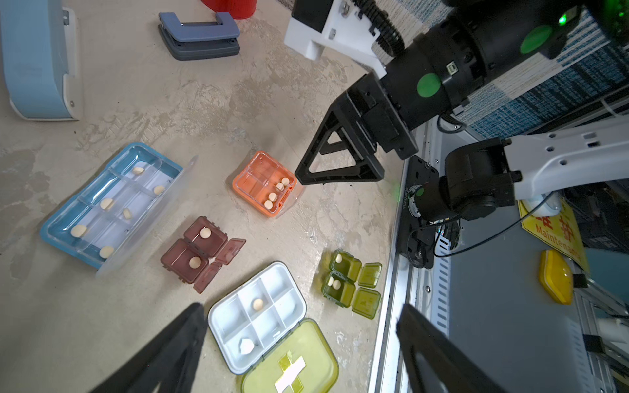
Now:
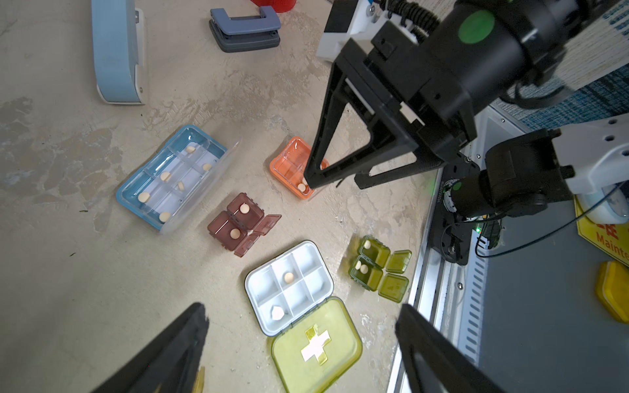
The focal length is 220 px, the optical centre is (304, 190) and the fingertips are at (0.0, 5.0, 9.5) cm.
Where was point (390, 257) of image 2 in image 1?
[361, 269]
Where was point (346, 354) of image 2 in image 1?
[323, 378]
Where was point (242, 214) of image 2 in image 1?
[202, 239]
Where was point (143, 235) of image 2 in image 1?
[79, 276]
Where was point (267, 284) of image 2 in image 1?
[234, 315]
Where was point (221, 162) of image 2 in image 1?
[176, 183]
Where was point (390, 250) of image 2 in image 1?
[361, 262]
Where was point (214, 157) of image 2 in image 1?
[168, 177]
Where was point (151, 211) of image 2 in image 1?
[88, 246]
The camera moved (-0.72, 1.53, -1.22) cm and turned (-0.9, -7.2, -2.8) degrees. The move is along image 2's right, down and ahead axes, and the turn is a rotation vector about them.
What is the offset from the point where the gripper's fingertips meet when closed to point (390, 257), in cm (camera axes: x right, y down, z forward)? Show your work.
In image 1: (361, 269)
Lens distortion: small
With the camera's turn undone = (361, 269) rotated by (0.9, 7.2, 2.8) degrees = (387, 272)
Disparity in y = 272 - 257 = 15 px
Pixels from centre = 272 - 190 = 82 px
Depth = (focal length × move down - pixels from centre × move ahead) / disparity = (220 × 1.53 - 82 × (-1.22)) / 15 = (336.6 - (-100.04)) / 15 = 436.64 / 15 = 29.1 cm
Right of the camera ≈ 11.4 cm
Down from the camera ≈ 8.2 cm
From the fingertips = (right, down, depth) - fingertips = (11.4, 8.2, 29.1) - (0.0, 5.0, 9.5) = (11.4, 3.2, 19.6) cm
Between the fingers? no
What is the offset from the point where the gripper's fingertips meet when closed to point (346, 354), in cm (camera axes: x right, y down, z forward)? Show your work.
In image 1: (323, 378)
Lens distortion: small
With the camera's turn undone = (323, 378) rotated by (0.9, 7.2, 2.8) degrees = (342, 376)
Disparity in y = 376 - 354 = 22 px
Pixels from centre = 376 - 190 = 186 px
Depth = (focal length × move down - pixels from centre × move ahead) / disparity = (220 × 1.53 - 186 × (-1.22)) / 22 = (336.6 - (-226.92)) / 22 = 563.52 / 22 = 25.6 cm
Right of the camera ≈ 5.0 cm
Down from the camera ≈ 17.9 cm
From the fingertips = (right, down, depth) - fingertips = (5.0, 17.9, 25.6) - (0.0, 5.0, 9.5) = (5.0, 12.9, 16.1) cm
Between the fingers? no
